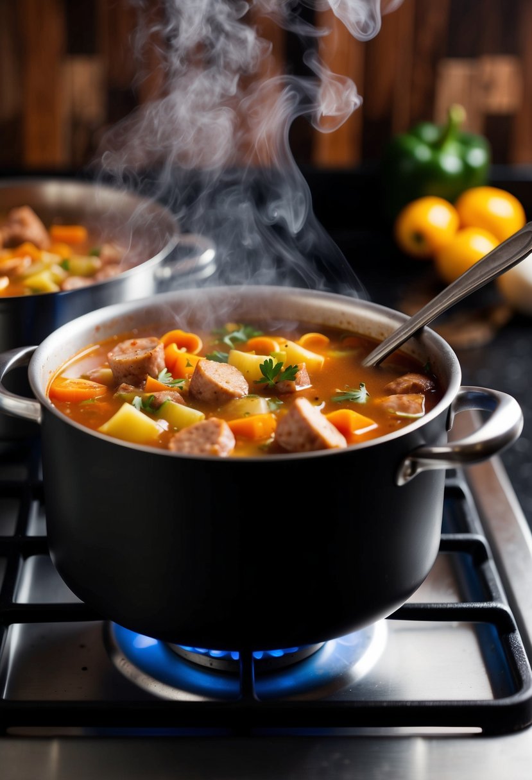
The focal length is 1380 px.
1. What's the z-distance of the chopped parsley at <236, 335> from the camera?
80.1cm
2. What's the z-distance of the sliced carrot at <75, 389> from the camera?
73.2cm
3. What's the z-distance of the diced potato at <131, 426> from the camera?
68.7cm
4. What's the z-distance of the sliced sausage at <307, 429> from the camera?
64.5cm
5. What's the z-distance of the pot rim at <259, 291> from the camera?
77.7cm
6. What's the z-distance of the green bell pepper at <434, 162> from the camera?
125.9cm
